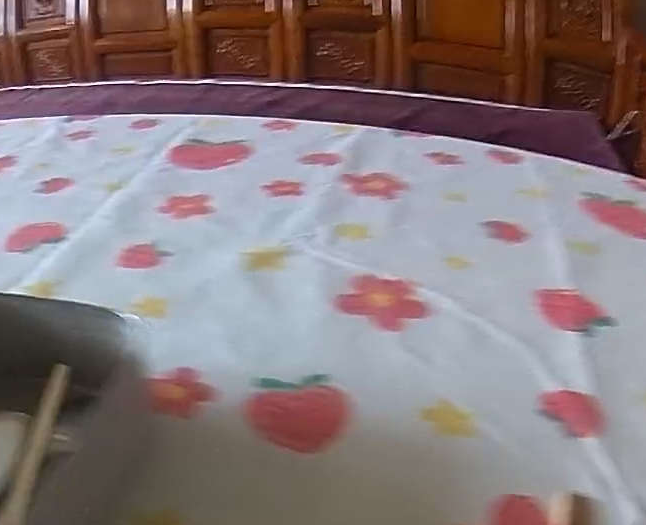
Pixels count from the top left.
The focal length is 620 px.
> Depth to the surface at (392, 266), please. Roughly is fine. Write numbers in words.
sixteen inches
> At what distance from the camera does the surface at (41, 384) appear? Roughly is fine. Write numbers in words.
eleven inches
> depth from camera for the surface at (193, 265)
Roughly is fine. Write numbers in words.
sixteen inches
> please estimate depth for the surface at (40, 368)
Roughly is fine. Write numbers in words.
eleven inches
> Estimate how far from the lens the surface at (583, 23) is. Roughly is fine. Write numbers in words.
forty-three inches
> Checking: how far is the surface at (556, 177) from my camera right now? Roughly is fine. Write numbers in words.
twenty-two inches
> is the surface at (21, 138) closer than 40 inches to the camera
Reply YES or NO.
YES
